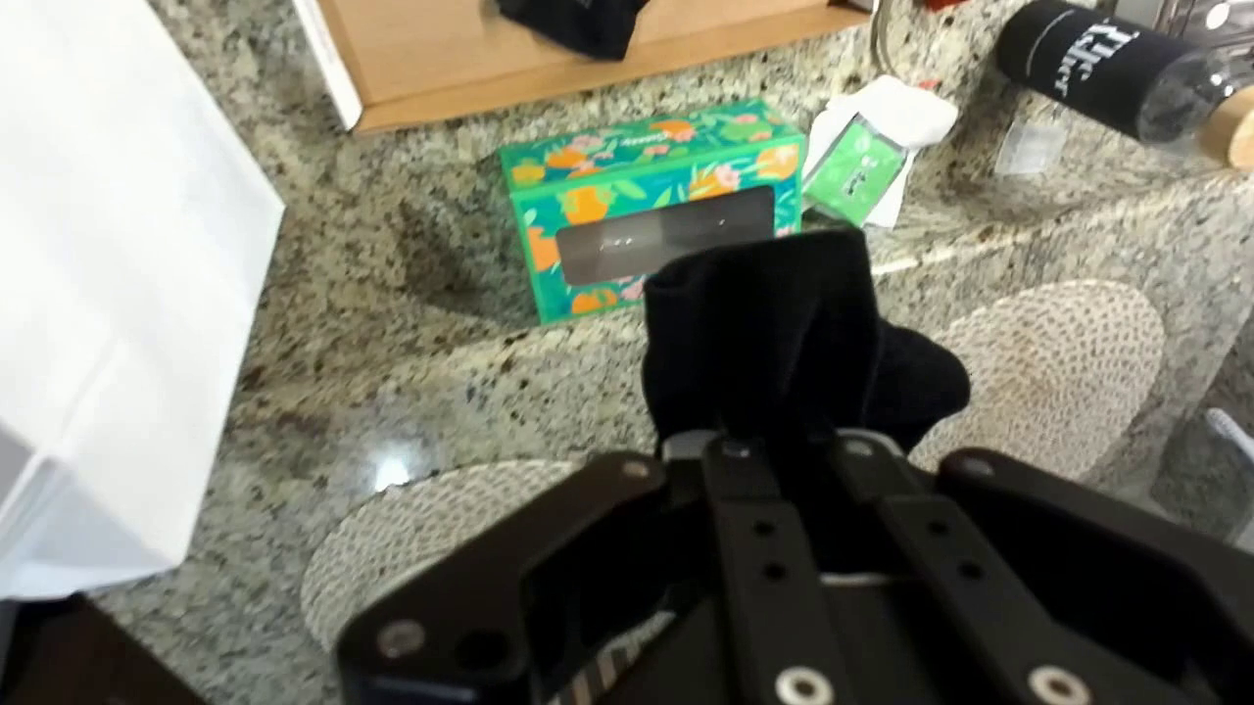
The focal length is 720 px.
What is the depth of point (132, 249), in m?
0.360
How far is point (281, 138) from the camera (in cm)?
54.0
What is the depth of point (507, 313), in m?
0.623
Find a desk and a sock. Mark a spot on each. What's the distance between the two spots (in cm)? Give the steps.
Desk: at (362, 197), depth ≈ 58.3 cm
Sock: at (764, 328), depth ≈ 14.2 cm
Gap in the image plane ≈ 27.3 cm
Depth gap = 58.3 − 14.2 = 44.1 cm
Distance = √(gap in the image plane² + depth gap²) = √(27.3² + 44.1²) = 51.9 cm
